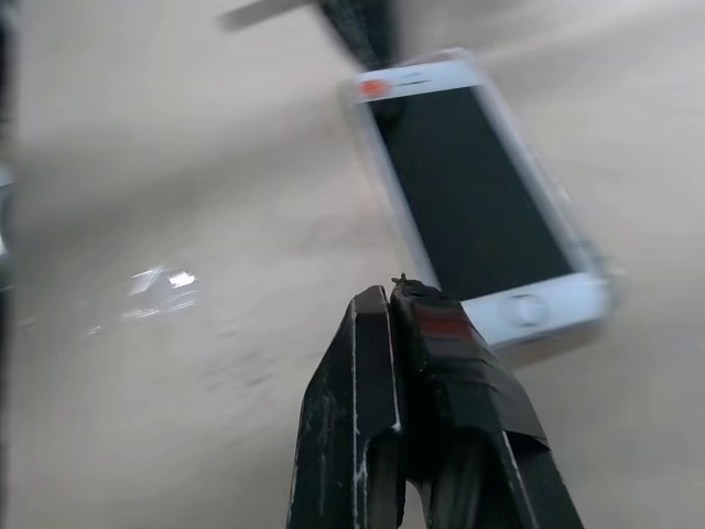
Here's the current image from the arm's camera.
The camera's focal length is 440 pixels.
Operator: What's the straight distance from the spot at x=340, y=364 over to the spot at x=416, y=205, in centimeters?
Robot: roughly 10.3 cm
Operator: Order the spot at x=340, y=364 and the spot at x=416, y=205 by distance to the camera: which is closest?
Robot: Should be the spot at x=340, y=364.
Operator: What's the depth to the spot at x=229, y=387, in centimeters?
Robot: Its depth is about 14.6 cm.
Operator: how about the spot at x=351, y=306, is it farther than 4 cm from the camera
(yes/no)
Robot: yes
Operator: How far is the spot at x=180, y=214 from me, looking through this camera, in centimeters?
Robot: It's about 17.2 cm away.
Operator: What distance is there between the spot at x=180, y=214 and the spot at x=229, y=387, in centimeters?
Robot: Approximately 7.1 cm.
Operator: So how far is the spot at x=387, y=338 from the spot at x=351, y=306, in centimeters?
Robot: Just about 1.3 cm.
